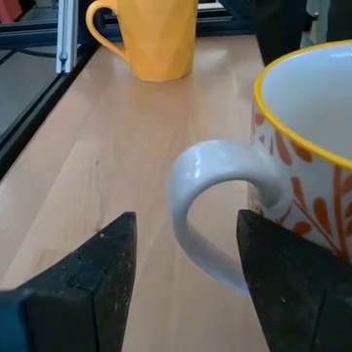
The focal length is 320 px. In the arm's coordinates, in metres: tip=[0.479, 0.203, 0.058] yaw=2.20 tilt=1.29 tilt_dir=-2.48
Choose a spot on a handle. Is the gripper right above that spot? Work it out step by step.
Handle: pixel (209, 209)
Spot straight below the gripper: (187, 230)
Offset right in the picture ≈ 0.016 m
Offset up in the picture ≈ 0.073 m
Picture right, in the arm's axes = (cos(yaw), sin(yaw)) = (cos(2.20), sin(2.20)) = (-0.589, 0.808)
Picture up, in the arm's axes = (-sin(yaw), cos(yaw)) = (-0.808, -0.589)
Move = offset right × picture right + offset up × picture up = 0.016 × (-0.589, 0.808) + 0.073 × (-0.808, -0.589) = (-0.068, -0.030) m
New position = tip + move = (0.479, 0.203) + (-0.068, -0.030) = (0.411, 0.173) m
Length of the move = √((-0.068)² + (-0.030)²) = 0.074 m
Lined up (within 0.02 m)? 0.074 ≥ 0.02, so no
